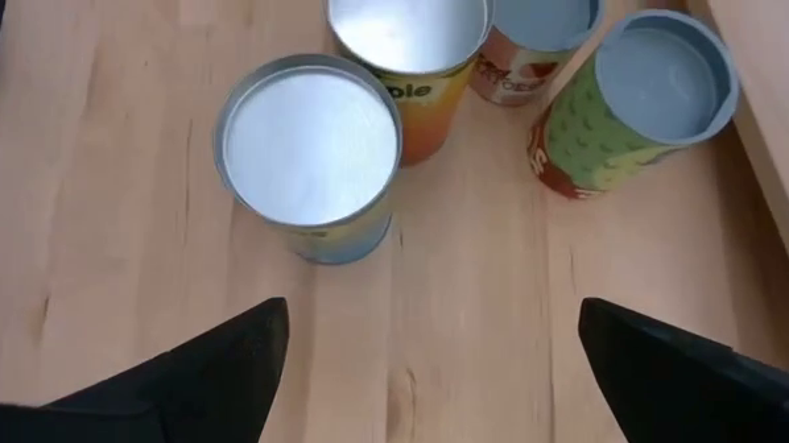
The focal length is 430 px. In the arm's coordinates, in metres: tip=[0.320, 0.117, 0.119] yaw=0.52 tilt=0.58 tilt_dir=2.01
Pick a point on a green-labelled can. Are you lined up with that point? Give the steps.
Green-labelled can: at (645, 103)
Where the gripper would land: (407, 325)
Gap right in the picture ≈ 0.101 m
Gap up in the picture ≈ 0.094 m
Picture right, in the arm's axes = (cos(yaw), sin(yaw)) = (cos(0.52), sin(0.52)) = (0.868, 0.497)
Picture up, in the arm's axes = (-sin(yaw), cos(yaw)) = (-0.497, 0.868)
Move = gap right × picture right + gap up × picture up = 0.101 × (0.868, 0.497) + 0.094 × (-0.497, 0.868) = (0.041, 0.132) m
Goal = tip + move = (0.320, 0.117) + (0.041, 0.132) = (0.361, 0.249) m
Distance to move = √(0.041² + 0.132²) = 0.138 m
Lined up (within 0.02 m)? 0.138 ≥ 0.02, so no
